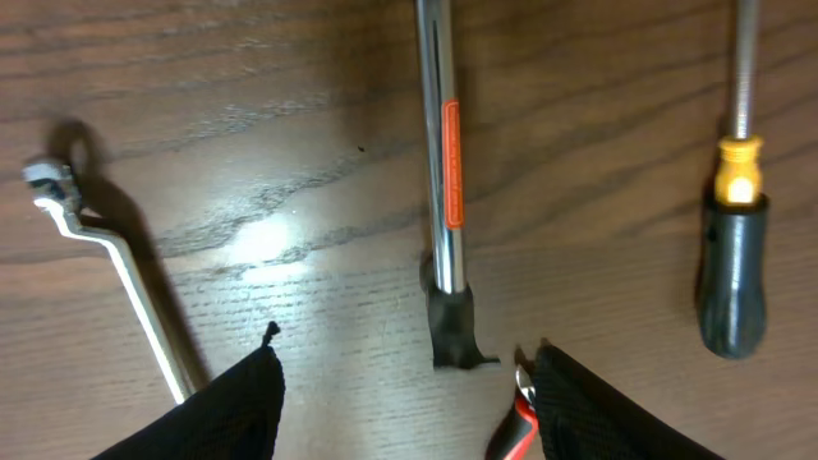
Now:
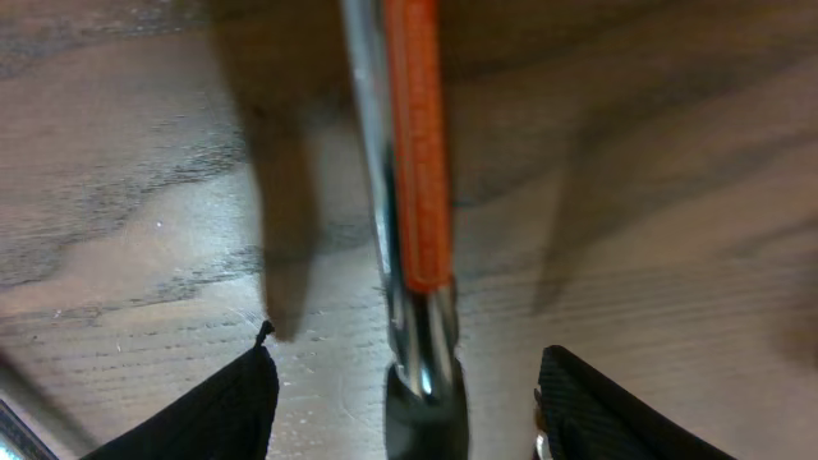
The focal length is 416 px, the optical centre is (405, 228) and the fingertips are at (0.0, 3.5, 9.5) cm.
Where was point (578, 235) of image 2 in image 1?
[531, 221]
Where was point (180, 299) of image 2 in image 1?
[294, 261]
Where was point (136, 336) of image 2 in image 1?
[260, 288]
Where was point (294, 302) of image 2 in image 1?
[363, 264]
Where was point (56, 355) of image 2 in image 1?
[207, 301]
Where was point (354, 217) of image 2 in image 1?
[405, 209]
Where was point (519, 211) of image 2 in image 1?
[498, 206]
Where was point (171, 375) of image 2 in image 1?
[275, 318]
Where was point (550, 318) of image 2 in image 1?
[520, 278]
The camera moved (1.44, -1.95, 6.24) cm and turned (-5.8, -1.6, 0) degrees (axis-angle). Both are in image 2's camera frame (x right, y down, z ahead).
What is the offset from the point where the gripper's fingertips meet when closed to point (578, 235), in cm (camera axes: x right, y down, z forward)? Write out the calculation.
In image 1: (531, 221)
Lens distortion: small
With the camera's turn undone = (531, 221) rotated by (5.8, 1.6, 0) degrees = (545, 178)
Disparity in y = 178 - 235 = -57 px
Pixels from centre = 178 - 228 = -50 px
Depth = (focal length * move down - pixels from centre * move ahead) / disparity = (416 * (-1.95) - (-50) * 6.24) / (-57) = (-811.2 - (-312)) / (-57) = -499.2 / (-57) = 8.8 cm
Right of the camera = (x - centre x) * depth / focal length = (578 - 405) * 8.8 / 416 = 3.7 cm
Down from the camera = (y - centre y) * depth / focal length = (235 - 228) * 8.8 / 416 = 0.1 cm
From the fingertips = (right, down, depth) - fingertips = (3.7, 0.1, 8.8) - (0.0, 3.5, 9.5) = (3.7, -3.4, -0.7) cm
If I closed now, would that point be between the fingertips? no
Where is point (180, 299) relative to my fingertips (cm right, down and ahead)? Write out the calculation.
In image 1: (294, 261)
Lens distortion: small
With the camera's turn undone = (294, 261) rotated by (5.8, 1.6, 0) degrees = (307, 219)
Disparity in x = 307 - 180 = 127 px
Pixels from centre = 307 - 405 = -98 px
Depth = (focal length * move right - pixels from centre * move ahead) / disparity = (416 * 1.44 - (-98) * 6.24) / 127 = (599.04 - (-611.52)) / 127 = 1210.56 / 127 = 9.5 cm
Right of the camera = (x - centre x) * depth / focal length = (180 - 405) * 9.5 / 416 = -5.1 cm
Down from the camera = (y - centre y) * depth / focal length = (299 - 228) * 9.5 / 416 = 1.6 cm
From the fingertips = (right, down, depth) - fingertips = (-5.1, 1.6, 9.5) - (0.0, 3.5, 9.5) = (-5.1, -1.9, 0.0) cm
If I closed now, would that point be between the fingertips? no
